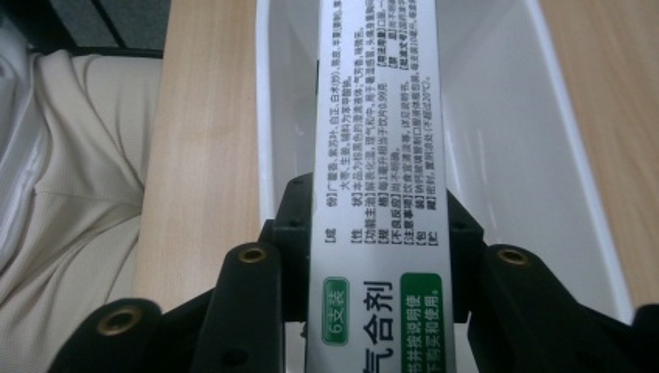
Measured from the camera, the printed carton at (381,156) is 7.7 cm away.
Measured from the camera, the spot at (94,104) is 36.3 cm away.
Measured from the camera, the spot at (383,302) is 6.8 cm away.
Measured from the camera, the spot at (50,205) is 31.0 cm away.
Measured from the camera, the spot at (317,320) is 6.8 cm away.
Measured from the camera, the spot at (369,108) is 7.9 cm away.
